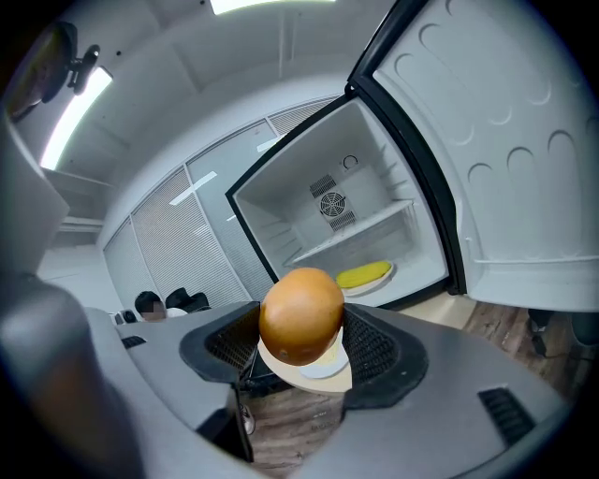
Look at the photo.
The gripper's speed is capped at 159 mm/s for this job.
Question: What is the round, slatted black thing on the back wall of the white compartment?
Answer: A fan or vent

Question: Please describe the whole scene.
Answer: A gripper holds a round orange fruit in front of a small open fridge with a white interior. Inside the fridge, a yellow item sits on a plate below a shelf. Behind it is an office-like room with glass partitions, blinds and bright ceiling lights.

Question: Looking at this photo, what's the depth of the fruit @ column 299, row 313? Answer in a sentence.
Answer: The z-distance from the camera to the fruit @ column 299, row 313 is 7.5 centimeters.

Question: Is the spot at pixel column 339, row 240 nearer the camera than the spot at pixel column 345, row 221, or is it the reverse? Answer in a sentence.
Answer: Looking at the spot at pixel column 339, row 240 and the spot at pixel column 345, row 221, what sits nearer the lens is the spot at pixel column 339, row 240.

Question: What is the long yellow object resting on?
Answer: A white plate

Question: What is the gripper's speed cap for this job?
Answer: 159 mm/s

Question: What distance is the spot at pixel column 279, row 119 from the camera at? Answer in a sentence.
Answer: The distance between the lens and the spot at pixel column 279, row 119 is 138.1 centimeters.

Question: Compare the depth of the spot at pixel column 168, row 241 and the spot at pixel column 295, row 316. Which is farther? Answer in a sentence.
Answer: Between the spot at pixel column 295, row 316 and the spot at pixel column 168, row 241, the one that lies farther from the camera is the spot at pixel column 168, row 241.

